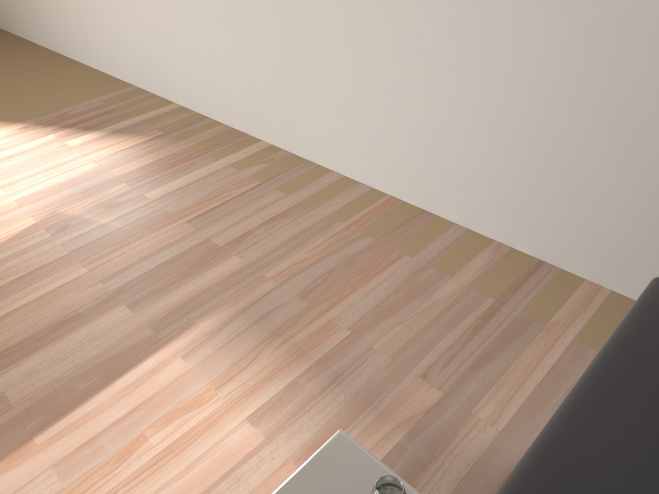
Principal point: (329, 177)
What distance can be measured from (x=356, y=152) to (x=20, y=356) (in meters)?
1.46

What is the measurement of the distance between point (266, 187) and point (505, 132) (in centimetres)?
111

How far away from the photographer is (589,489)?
2.10ft

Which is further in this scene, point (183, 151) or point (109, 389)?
point (183, 151)

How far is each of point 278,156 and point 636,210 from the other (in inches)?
64.2

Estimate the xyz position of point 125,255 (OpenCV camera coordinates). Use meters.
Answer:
(-0.78, 0.30, 2.17)

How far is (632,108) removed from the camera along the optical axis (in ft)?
5.16

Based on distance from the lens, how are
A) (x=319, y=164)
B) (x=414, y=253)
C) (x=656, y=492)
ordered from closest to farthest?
(x=656, y=492) < (x=414, y=253) < (x=319, y=164)

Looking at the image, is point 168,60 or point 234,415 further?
point 168,60

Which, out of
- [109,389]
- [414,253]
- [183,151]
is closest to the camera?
[109,389]

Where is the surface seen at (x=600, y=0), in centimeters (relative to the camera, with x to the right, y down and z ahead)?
(73, -47, 152)

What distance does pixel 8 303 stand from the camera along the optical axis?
6.45 feet

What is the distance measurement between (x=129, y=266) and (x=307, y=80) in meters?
1.08

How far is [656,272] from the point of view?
5.62 feet

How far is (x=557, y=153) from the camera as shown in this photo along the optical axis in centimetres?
179

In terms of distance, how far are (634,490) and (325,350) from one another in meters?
1.13

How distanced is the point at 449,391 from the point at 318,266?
67cm

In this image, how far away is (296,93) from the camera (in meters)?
2.62

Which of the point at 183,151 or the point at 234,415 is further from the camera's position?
the point at 183,151

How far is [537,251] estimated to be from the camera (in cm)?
200

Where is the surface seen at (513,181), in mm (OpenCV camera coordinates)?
(634, 16, 1955)

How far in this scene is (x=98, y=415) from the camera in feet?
5.06

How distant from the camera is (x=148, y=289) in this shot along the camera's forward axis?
1.99 m
